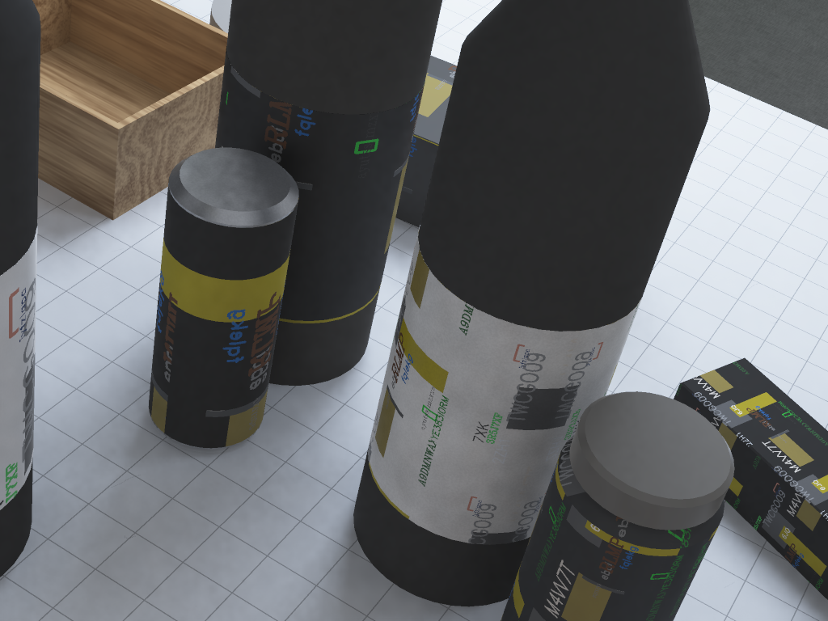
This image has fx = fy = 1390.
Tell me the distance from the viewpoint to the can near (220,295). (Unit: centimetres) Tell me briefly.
Roughly 56.8 centimetres.
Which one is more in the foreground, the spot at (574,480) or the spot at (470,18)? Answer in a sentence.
The spot at (574,480) is nearer.
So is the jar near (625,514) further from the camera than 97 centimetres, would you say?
nope
